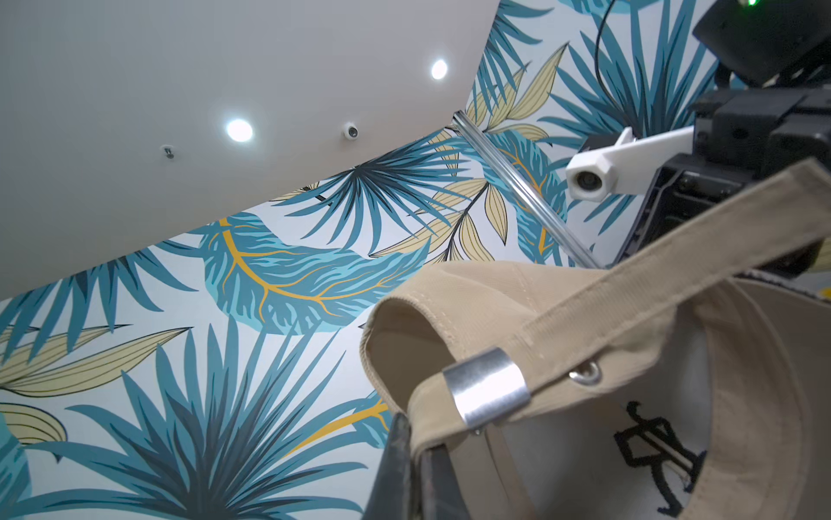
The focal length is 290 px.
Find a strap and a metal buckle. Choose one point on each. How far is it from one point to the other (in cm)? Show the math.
Strap: at (674, 252), depth ≈ 7.8 cm
Metal buckle: at (486, 387), depth ≈ 8.0 cm
Offset in the image plane ≈ 6.1 cm
Depth offset = 8.0 - 7.8 = 0.2 cm
Total distance = sqrt(offset in the image plane^2 + depth offset^2) = sqrt(6.1^2 + 0.2^2) = 6.1 cm
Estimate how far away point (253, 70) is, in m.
0.475
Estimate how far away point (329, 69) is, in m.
0.548
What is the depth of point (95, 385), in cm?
47.9
